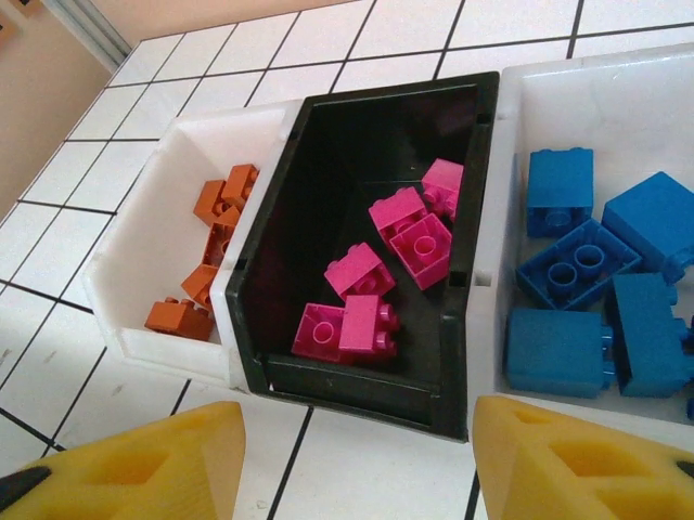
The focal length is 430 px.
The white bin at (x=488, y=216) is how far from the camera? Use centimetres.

18.3 centimetres

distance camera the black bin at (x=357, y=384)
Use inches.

8.2 inches

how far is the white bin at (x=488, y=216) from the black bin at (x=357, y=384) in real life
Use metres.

0.099 metres

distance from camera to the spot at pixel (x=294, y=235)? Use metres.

0.257 metres

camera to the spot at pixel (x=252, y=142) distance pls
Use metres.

0.313 metres

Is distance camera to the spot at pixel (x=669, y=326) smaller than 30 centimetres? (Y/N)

Y

